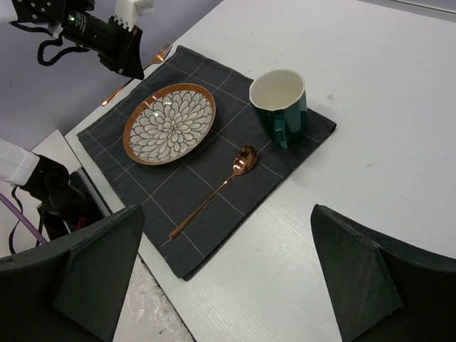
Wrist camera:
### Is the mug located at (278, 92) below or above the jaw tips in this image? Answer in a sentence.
In the image, the mug located at (278, 92) is above the jaw tips.

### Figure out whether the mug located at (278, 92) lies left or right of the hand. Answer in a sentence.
For the mug located at (278, 92), it's right.

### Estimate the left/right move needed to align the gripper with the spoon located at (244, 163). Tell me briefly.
3.1 cm right, approximately.

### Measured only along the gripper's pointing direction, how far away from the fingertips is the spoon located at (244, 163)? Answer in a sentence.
It's 23.9 cm.

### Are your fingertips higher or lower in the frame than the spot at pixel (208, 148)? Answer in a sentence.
The fingertips are lower in the frame.

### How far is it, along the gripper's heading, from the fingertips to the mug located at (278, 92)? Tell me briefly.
29.4 cm forward.

